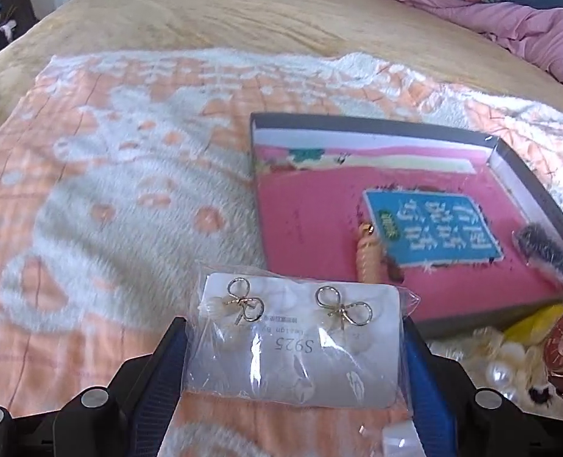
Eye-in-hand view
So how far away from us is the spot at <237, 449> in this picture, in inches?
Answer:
6.7 in
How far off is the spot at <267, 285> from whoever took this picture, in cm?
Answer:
11.4 cm
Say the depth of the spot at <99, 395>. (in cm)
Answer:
7.3 cm
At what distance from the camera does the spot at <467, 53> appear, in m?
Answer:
0.853 m
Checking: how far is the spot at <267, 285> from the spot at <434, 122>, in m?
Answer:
0.442 m
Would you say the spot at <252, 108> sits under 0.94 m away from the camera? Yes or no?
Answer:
yes
